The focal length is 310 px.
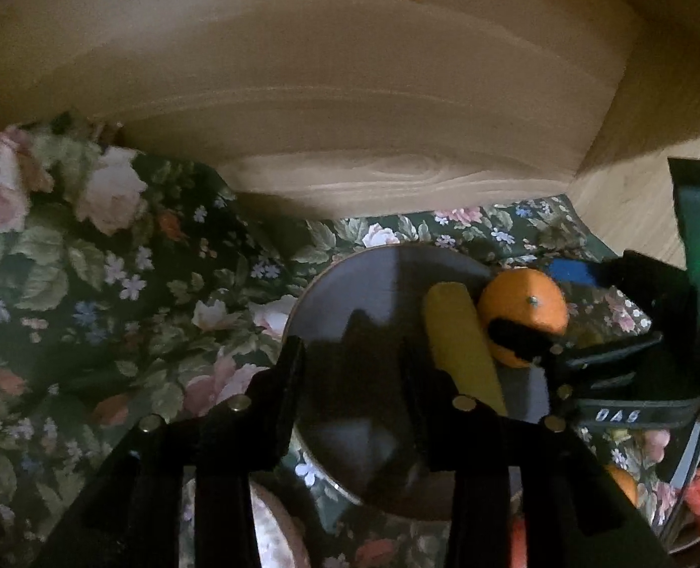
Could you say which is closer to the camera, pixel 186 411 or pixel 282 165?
pixel 186 411

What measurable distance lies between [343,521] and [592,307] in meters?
0.309

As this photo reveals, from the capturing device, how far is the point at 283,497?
133mm

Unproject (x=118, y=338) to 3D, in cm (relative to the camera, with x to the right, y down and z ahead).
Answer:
(-12.7, 3.2, 13.4)

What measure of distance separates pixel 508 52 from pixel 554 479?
295 millimetres

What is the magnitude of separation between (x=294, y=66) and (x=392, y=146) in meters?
0.110

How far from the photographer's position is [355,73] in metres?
0.181

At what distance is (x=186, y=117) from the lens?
168mm

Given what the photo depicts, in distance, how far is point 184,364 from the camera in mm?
158

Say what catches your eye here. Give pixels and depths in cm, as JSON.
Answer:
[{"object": "wooden wall", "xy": [353, 93], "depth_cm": 19.4}, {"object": "orange", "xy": [524, 314], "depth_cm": 16.5}, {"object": "floral cloth", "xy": [101, 294], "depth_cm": 11.8}, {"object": "grey-purple plate", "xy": [378, 289], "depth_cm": 21.2}]

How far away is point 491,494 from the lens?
1.85 inches

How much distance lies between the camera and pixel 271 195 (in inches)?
9.52

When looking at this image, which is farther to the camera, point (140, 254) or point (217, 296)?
point (217, 296)

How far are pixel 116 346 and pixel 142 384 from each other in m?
0.027

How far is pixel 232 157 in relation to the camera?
0.672ft

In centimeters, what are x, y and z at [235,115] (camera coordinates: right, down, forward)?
(-8.0, -11.6, 18.1)

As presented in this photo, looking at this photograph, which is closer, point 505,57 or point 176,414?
point 176,414

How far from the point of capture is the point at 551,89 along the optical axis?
8.73 inches
